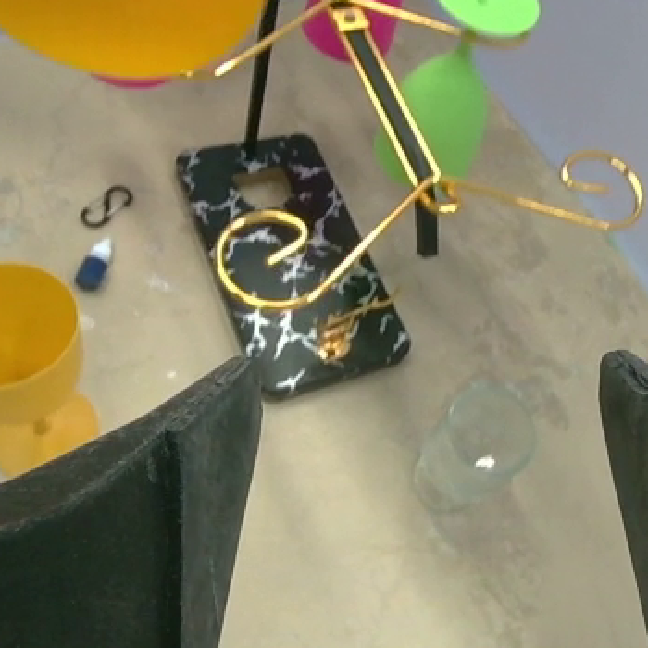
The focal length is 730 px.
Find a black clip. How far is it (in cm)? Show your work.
Pixel: (97, 211)
Opposite edges: (83, 224), (129, 189)
Apparent size = √((129 − 83)² + (224 − 189)²) = 58 px
True size ≈ 5.2 cm
Depth = focal length × true size ÷ apparent size = 730 × 5.2 ÷ 58 = 65.4 cm
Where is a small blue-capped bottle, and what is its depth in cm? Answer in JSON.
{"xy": [93, 267], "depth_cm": 60.3}
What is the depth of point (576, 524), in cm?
61.9
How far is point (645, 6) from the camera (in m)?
0.701
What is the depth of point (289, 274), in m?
0.648
